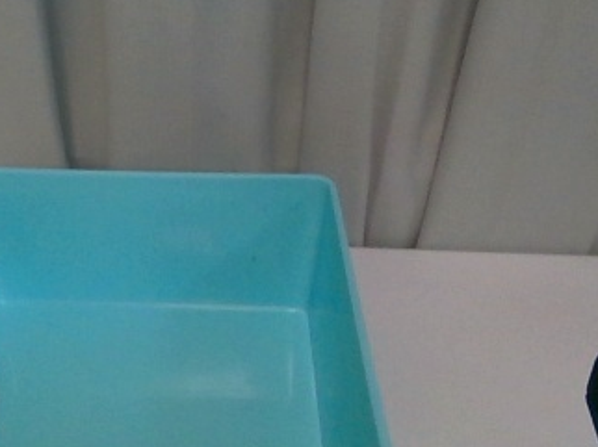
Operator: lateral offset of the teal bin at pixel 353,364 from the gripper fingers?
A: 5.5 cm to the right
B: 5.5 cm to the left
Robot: A
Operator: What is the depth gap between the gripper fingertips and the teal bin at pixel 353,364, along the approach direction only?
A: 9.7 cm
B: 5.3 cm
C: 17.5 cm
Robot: C
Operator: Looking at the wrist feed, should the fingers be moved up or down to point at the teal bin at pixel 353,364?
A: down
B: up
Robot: A
